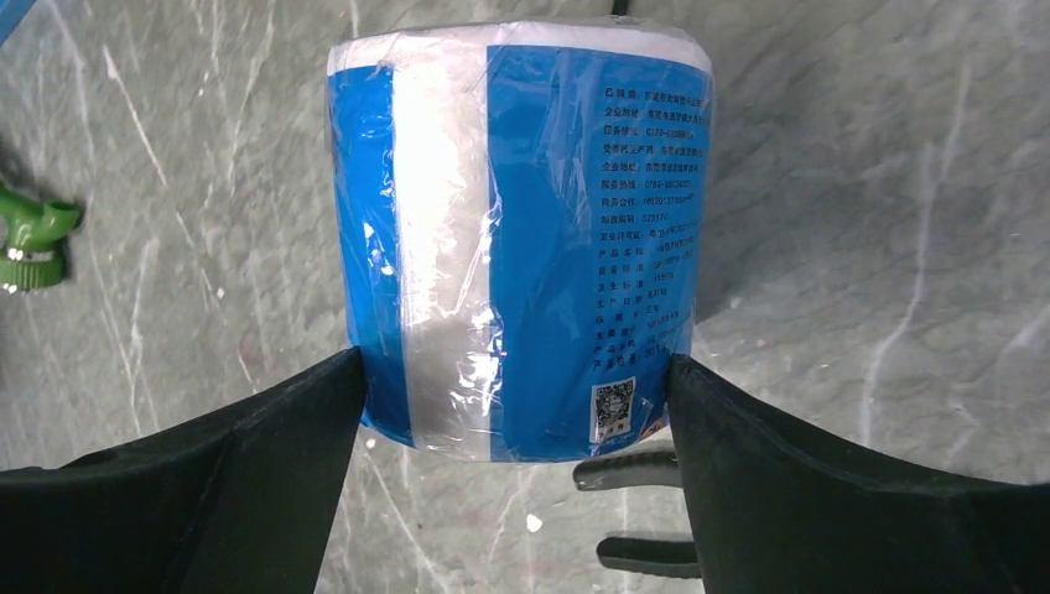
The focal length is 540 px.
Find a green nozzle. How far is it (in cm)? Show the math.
Pixel: (41, 223)
Edges: (40, 203), (40, 287)
Span in the image = 287 - 203 = 84 px
True span ≈ 6.5 cm
Distance = focal length × true span / span in the image = 540 × 6.5 / 84 = 41.8 cm
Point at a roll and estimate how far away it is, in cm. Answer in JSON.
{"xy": [523, 129], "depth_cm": 10.6}
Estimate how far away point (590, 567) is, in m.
0.26
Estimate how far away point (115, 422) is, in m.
0.45
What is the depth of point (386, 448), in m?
0.30
